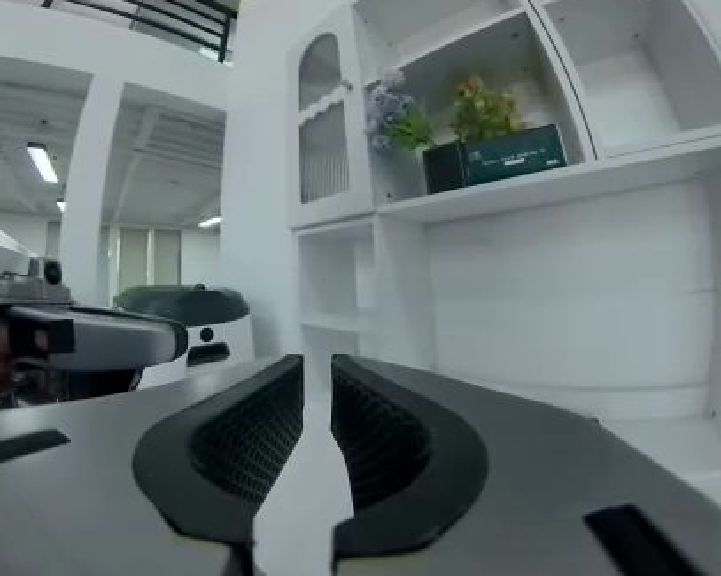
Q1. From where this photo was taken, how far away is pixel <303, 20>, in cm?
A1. 98.8 centimetres

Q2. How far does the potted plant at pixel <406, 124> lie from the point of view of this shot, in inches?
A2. 19.3 inches

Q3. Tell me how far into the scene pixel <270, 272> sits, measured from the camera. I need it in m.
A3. 1.290 metres

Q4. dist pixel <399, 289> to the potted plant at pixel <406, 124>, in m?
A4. 0.365 metres

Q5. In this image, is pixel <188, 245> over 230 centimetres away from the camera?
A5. yep

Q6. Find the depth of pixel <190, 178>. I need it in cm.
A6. 285.8 centimetres

